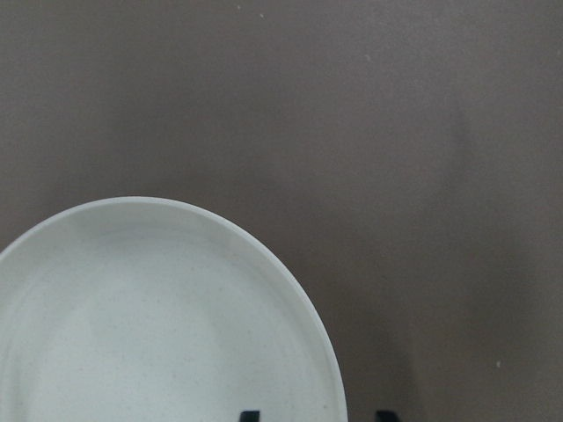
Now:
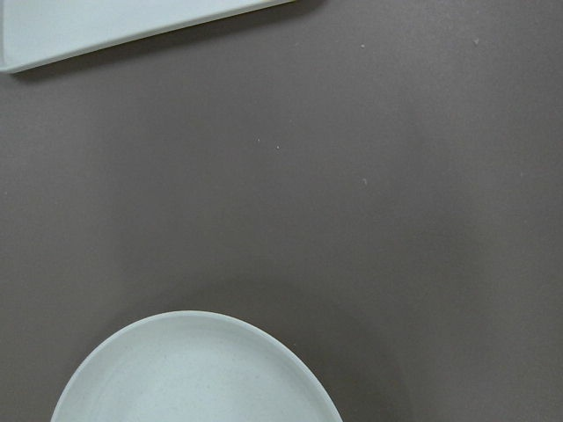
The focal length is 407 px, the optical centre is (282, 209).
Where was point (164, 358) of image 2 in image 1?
[104, 264]
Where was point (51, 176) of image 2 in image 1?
out of view
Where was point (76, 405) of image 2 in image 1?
out of view
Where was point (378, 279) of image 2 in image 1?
[379, 175]
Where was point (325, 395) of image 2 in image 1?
[306, 302]
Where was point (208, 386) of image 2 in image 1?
[158, 301]
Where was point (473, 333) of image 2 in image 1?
[493, 241]
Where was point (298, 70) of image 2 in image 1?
out of view
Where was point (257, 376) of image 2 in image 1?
[220, 289]
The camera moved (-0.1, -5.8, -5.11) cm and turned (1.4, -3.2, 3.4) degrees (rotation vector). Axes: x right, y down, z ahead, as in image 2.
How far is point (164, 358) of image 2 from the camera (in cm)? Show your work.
In image 1: (104, 264)
Lens distortion: small
With the camera's turn undone = (104, 264) rotated by (-1.4, 3.2, -3.4) degrees = (134, 282)
Parallax in y = 282 − 358 = -76 px
Pixels from centre = 282 − 209 = 73 px
Depth = (focal length × move down − pixels from centre × move ahead) / parallax = (407 × (-5.8) − 73 × (-5.11)) / (-76) = (-2360.6 − (-373.03)) / (-76) = -1987.57 / (-76) = 26.2 cm
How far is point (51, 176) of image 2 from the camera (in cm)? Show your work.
In image 1: out of view, so can't triangulate
Estimated depth ≈ 31.2 cm
